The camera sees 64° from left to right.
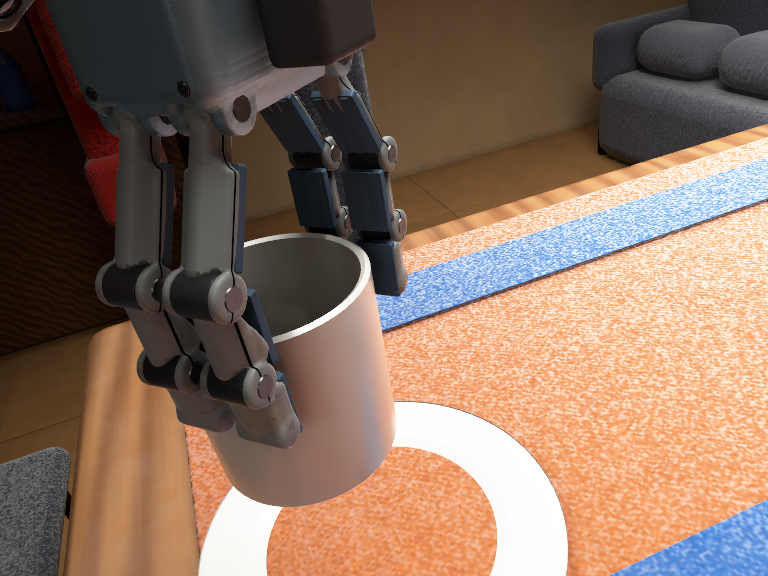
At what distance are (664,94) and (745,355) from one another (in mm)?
2268

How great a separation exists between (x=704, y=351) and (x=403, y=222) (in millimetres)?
445

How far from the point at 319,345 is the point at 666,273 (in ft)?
1.985

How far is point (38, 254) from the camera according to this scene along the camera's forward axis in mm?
2126

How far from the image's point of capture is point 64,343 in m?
2.265

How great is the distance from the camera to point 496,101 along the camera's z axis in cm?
315.0

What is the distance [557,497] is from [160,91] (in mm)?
419

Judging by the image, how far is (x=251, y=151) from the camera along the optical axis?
2.830m

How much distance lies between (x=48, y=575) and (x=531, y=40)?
3.008 m

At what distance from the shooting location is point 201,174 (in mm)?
171

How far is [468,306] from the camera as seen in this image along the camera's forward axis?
0.716 meters

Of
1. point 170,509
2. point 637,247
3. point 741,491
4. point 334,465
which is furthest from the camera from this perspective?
point 637,247

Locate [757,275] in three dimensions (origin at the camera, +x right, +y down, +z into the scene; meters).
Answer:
(0.419, -0.014, 0.682)

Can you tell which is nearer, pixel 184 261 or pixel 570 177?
pixel 184 261

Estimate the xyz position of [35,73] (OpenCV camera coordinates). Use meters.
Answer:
(-1.373, -0.845, 2.399)

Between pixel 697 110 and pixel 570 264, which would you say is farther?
pixel 697 110

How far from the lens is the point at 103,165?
68.82 inches

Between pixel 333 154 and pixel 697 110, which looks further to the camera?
pixel 697 110

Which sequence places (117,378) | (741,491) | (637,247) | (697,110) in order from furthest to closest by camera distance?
(697,110)
(637,247)
(117,378)
(741,491)

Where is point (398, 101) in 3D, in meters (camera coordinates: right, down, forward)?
(0.071, -0.909, 2.967)

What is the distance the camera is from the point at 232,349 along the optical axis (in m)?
0.185

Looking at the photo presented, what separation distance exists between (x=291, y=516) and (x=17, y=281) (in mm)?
2053

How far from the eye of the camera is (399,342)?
0.677 m
